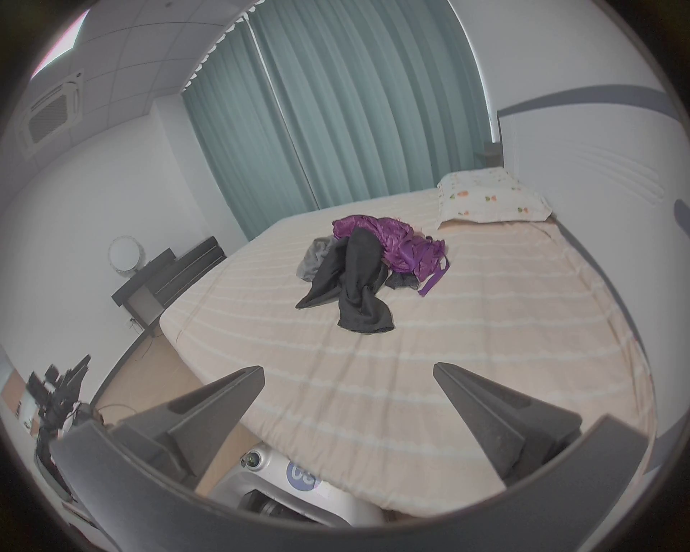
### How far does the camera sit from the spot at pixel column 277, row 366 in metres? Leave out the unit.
0.39

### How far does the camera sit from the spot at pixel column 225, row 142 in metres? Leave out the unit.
1.81

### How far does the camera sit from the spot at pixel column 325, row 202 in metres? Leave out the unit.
1.88

